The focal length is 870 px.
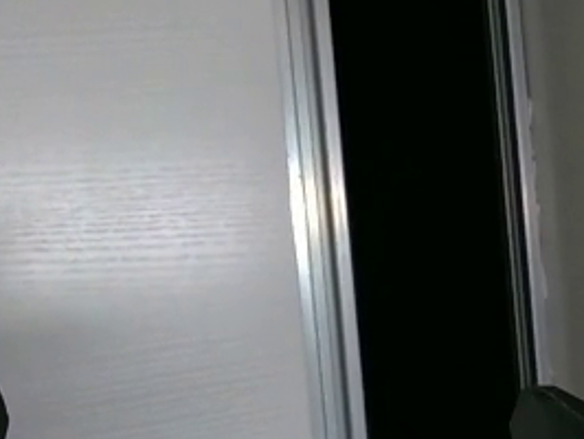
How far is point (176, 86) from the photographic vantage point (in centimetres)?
45.4

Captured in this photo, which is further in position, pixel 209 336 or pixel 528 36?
pixel 528 36

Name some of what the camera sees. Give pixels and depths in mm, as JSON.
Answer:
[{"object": "metal rail", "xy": [312, 286], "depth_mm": 492}]

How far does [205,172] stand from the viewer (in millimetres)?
458

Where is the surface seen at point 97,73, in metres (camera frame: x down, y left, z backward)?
(-0.073, 0.098, -0.439)

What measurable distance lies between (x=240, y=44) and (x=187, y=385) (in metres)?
0.183

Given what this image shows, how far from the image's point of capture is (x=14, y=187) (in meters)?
0.423

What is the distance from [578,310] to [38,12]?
1.303 ft

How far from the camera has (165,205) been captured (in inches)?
17.70

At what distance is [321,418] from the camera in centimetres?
48.8

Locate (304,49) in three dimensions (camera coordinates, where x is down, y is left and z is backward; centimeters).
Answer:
(-10.2, -0.7, -52.8)

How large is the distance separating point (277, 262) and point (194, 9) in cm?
14.0

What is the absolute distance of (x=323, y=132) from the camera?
0.531m

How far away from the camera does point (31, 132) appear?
0.427 meters

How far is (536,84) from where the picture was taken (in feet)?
1.970

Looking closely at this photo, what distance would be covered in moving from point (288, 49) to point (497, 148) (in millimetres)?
193
